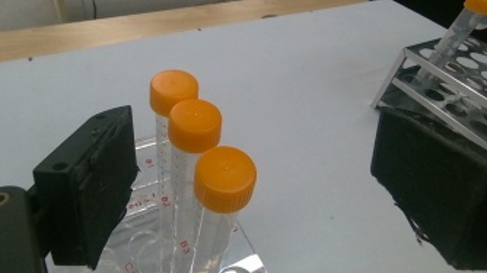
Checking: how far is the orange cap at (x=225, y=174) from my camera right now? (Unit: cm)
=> 10.3 centimetres from the camera.
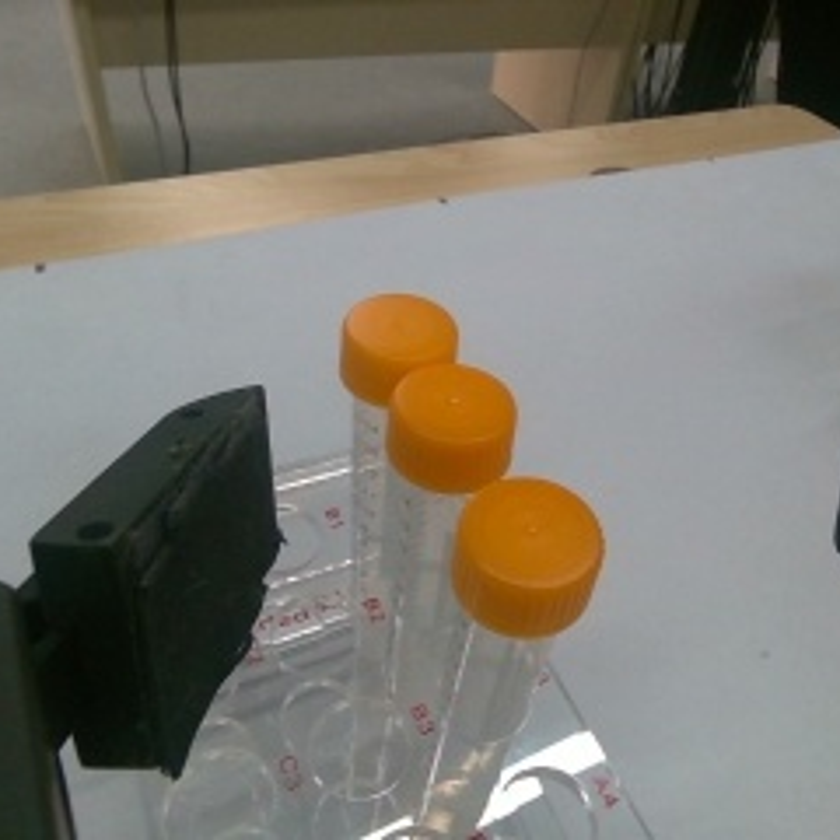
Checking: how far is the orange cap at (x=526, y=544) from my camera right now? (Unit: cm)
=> 10.3 centimetres from the camera.
